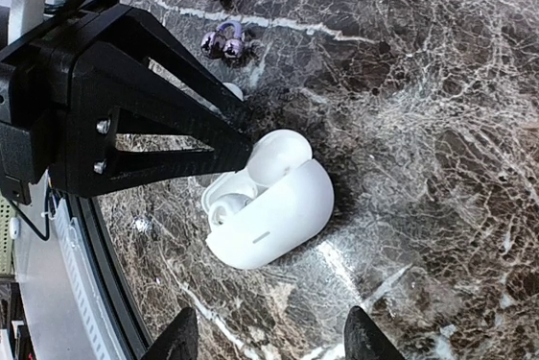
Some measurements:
end effector approach offset of the charging case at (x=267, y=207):
1.7 in
the charging case vertical alignment error from the gripper's centerline, hand camera:
Up: 0.6 in
